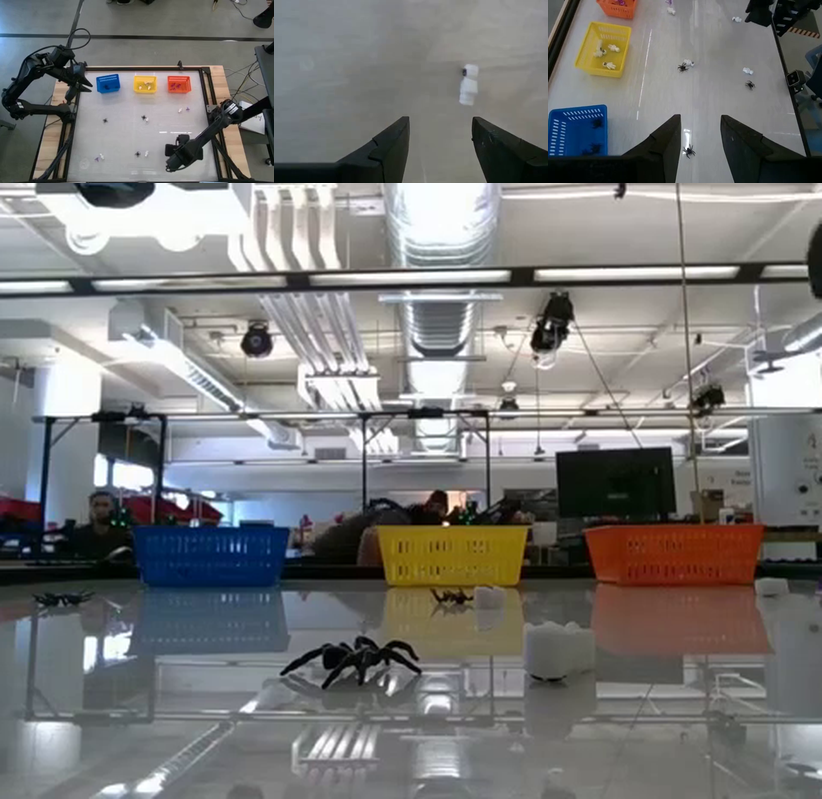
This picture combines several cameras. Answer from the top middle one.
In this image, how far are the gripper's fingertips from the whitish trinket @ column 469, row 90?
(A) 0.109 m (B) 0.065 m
B

